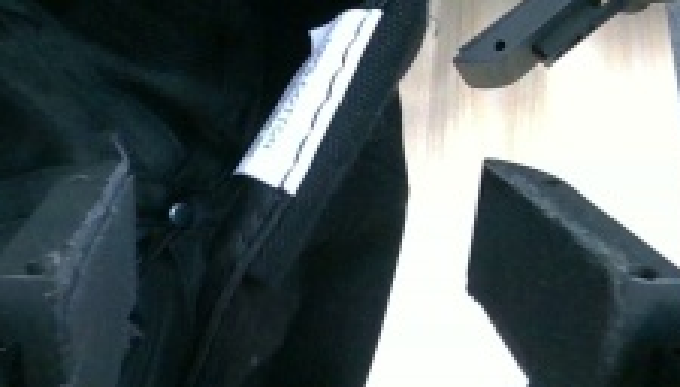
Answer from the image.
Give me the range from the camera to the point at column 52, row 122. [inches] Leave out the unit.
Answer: 7.3
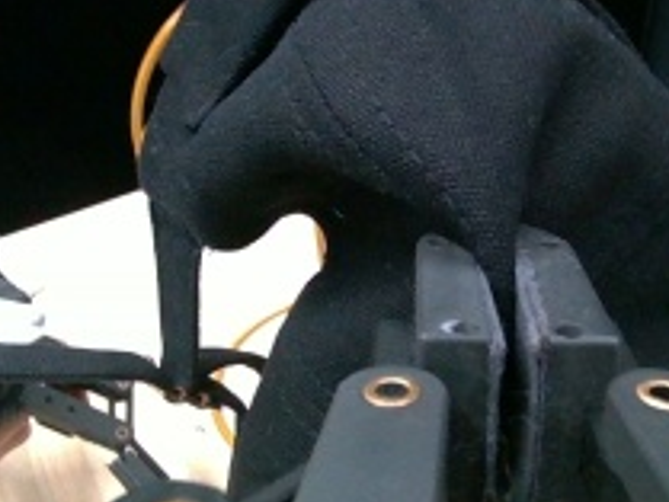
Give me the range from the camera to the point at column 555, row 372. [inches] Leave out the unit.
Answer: 2.9
